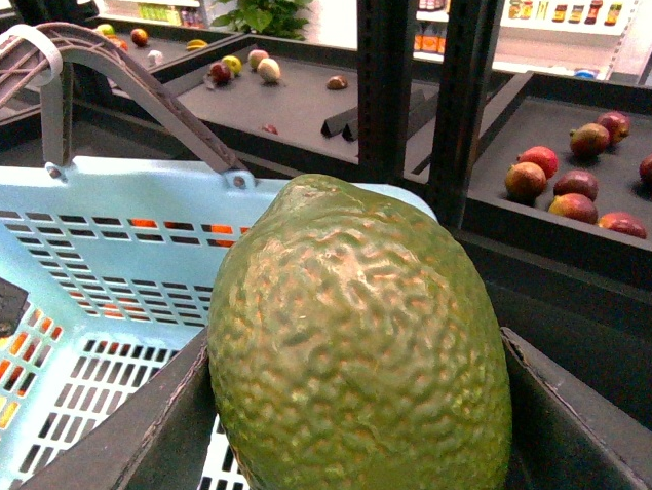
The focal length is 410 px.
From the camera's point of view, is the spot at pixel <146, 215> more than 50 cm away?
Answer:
nope
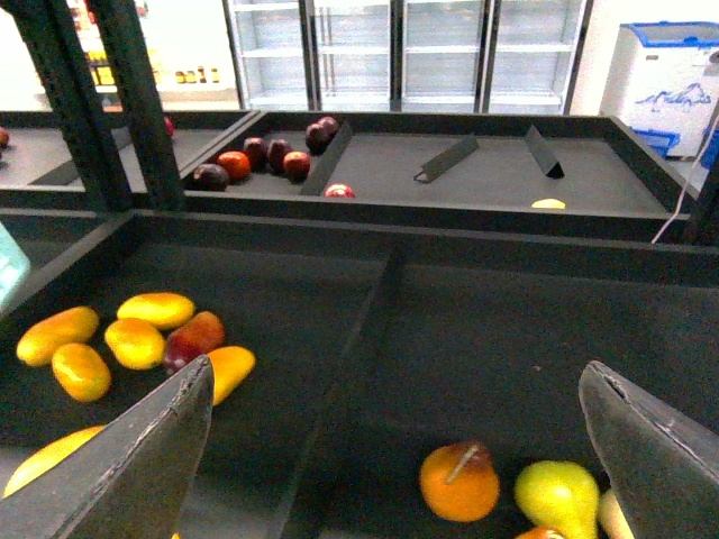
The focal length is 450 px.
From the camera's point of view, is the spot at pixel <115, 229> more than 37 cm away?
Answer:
yep
